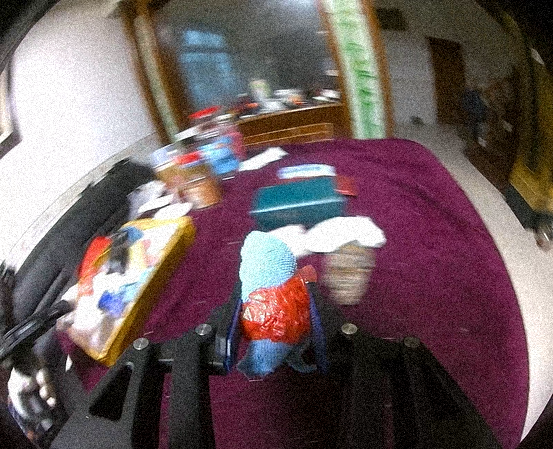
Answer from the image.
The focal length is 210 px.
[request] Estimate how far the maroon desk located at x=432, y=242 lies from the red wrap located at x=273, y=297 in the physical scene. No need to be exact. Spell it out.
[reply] twenty-nine centimetres
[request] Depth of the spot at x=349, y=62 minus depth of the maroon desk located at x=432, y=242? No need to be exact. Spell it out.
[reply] sixty-six centimetres
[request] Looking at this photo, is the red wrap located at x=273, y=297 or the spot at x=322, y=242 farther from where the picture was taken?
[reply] the spot at x=322, y=242
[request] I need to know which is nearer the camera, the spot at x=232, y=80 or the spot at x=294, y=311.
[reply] the spot at x=294, y=311
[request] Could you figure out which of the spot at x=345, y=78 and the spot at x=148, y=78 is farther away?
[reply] the spot at x=148, y=78
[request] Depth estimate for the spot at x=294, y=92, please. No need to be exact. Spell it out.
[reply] one hundred eleven centimetres
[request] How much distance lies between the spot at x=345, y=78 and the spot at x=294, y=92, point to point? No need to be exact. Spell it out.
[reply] thirty-three centimetres
